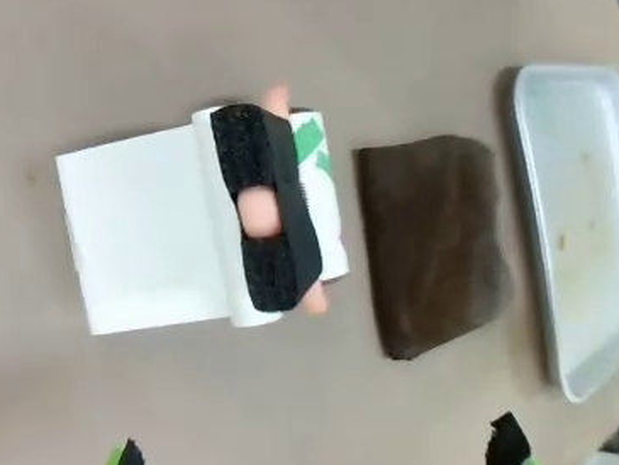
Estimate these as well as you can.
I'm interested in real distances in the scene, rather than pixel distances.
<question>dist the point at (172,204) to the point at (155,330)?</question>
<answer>0.086 m</answer>
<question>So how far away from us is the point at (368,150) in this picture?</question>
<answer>0.458 m</answer>
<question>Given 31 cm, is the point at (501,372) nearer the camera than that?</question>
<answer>nope</answer>
